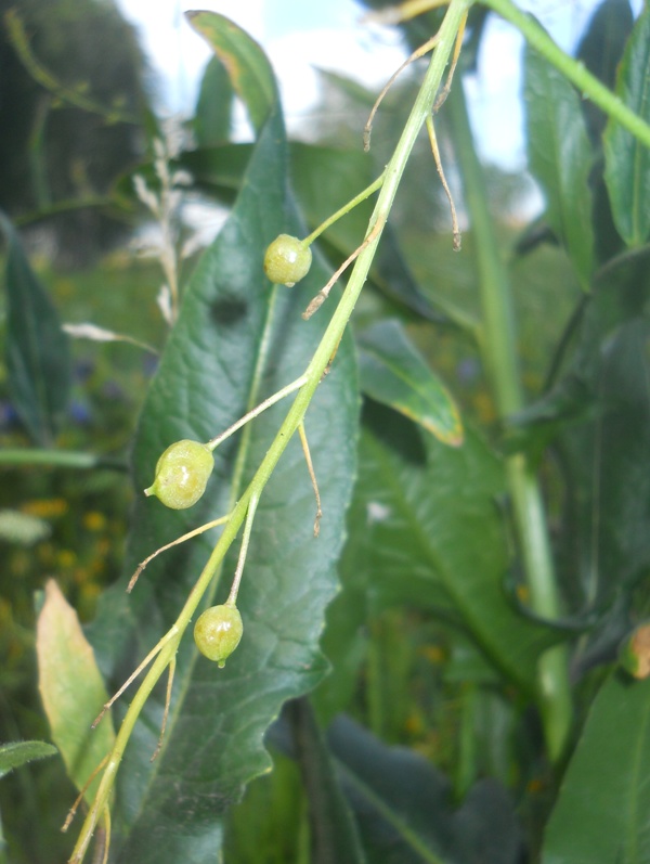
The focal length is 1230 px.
I'd like the distance from the camera to the lance-shaped leaf at (561,158). Give it in centimetres. A rough figure will do.
=> The depth is 17 cm.
Can the hand, opened 5 cm, get around the dark green leaf at (277,543)? Answer yes or no.
=> Yes.
